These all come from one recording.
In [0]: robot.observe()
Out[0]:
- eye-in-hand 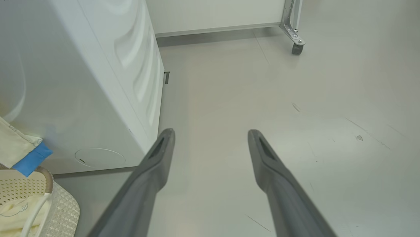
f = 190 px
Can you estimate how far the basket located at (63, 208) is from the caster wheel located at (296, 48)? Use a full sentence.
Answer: From the caster wheel located at (296, 48) to the basket located at (63, 208) it is 0.924 meters.
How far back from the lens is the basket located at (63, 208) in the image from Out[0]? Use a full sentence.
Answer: The basket located at (63, 208) in the image from Out[0] lies at roughly 0.357 meters from the camera.
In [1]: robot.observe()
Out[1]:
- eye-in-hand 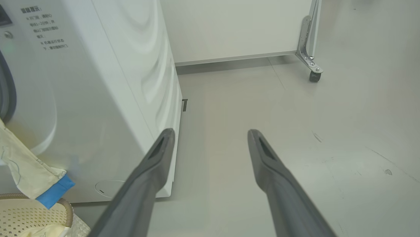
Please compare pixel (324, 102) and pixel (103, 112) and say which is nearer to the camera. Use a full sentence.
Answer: When pixel (324, 102) and pixel (103, 112) are compared by distance to the camera, the closer is pixel (103, 112).
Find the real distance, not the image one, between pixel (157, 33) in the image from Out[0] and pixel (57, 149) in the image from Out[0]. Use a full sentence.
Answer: In the real scene, pixel (157, 33) in the image from Out[0] and pixel (57, 149) in the image from Out[0] are separated by 0.632 meters, point to point.
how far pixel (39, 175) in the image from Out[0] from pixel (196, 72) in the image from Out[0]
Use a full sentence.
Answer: The direct distance between pixel (39, 175) in the image from Out[0] and pixel (196, 72) in the image from Out[0] works out to 0.576 meters.
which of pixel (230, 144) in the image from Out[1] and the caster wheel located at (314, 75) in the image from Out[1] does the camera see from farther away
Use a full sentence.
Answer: Out of pixel (230, 144) in the image from Out[1] and the caster wheel located at (314, 75) in the image from Out[1], the one further from the camera is the caster wheel located at (314, 75) in the image from Out[1].
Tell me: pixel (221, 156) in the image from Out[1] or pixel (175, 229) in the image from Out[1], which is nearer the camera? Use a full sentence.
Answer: Comparing how far pixel (221, 156) in the image from Out[1] and pixel (175, 229) in the image from Out[1] are from the camera, the nearer is pixel (175, 229) in the image from Out[1].
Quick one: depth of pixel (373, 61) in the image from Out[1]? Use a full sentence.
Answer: Looking through the camera, pixel (373, 61) in the image from Out[1] is about 0.901 meters away.
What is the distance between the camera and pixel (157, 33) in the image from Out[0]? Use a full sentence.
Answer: The camera sees pixel (157, 33) in the image from Out[0] at a depth of 0.820 meters.
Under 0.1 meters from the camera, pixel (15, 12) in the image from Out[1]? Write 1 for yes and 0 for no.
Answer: 0
